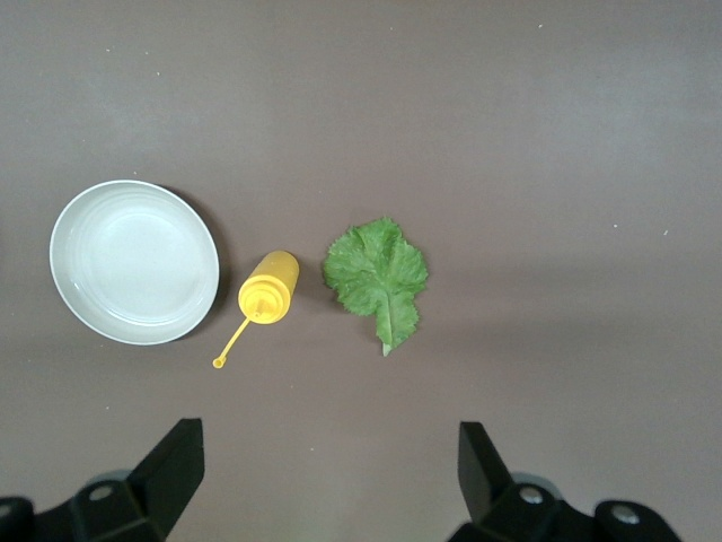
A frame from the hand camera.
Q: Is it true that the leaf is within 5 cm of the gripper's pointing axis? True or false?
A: True
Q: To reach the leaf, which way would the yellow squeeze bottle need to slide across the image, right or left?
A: Right
